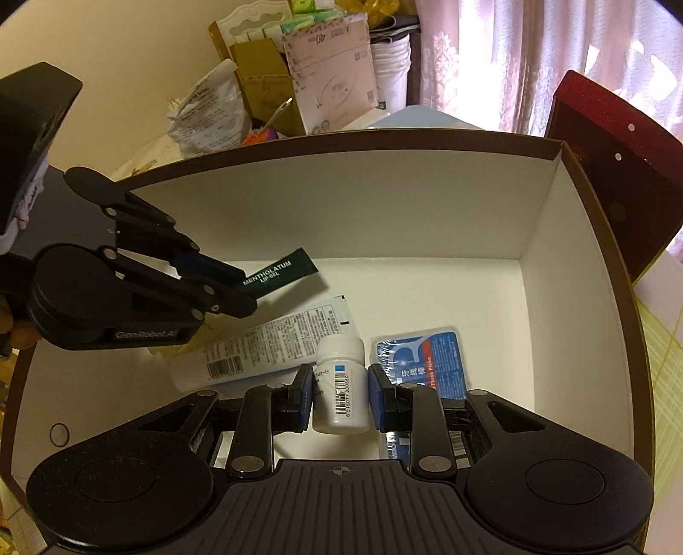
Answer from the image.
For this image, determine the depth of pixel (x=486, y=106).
1.009 metres

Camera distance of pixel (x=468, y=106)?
1.088 metres

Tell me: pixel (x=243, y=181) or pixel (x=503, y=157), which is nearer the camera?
Pixel (x=503, y=157)

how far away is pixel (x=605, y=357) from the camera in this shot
0.095 metres

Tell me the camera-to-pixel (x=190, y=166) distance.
0.178 metres

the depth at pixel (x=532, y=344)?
0.183 metres

